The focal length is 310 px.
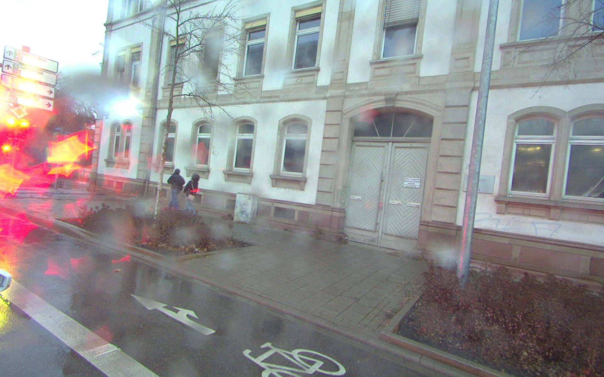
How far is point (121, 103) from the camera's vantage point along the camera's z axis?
648 inches

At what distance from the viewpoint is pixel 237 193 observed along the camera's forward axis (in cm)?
1220

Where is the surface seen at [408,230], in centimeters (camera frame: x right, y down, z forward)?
(309, 96, 914)

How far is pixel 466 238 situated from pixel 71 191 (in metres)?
16.8

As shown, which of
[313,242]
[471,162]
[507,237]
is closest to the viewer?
[507,237]

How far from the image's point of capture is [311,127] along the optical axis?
10484mm

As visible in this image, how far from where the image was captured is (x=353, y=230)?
10.1 metres

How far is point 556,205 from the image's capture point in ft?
22.8

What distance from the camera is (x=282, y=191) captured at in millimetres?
11052

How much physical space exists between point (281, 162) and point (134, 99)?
32.1ft

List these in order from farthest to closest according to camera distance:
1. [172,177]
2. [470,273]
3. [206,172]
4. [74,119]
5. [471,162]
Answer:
[74,119]
[206,172]
[172,177]
[471,162]
[470,273]

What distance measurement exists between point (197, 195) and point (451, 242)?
322 inches

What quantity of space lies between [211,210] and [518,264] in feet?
34.4

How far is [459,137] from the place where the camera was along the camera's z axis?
806cm

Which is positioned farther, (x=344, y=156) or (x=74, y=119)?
(x=74, y=119)

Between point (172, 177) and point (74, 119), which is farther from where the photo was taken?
point (74, 119)

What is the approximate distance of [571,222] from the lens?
692 centimetres

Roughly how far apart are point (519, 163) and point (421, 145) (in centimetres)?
247

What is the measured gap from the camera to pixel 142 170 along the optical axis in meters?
15.2

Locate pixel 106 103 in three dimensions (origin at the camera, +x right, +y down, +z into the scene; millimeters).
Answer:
(-11116, -5102, 17508)

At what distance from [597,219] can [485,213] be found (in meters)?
2.08

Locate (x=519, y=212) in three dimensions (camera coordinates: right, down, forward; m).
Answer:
(5.16, 0.36, 7.42)
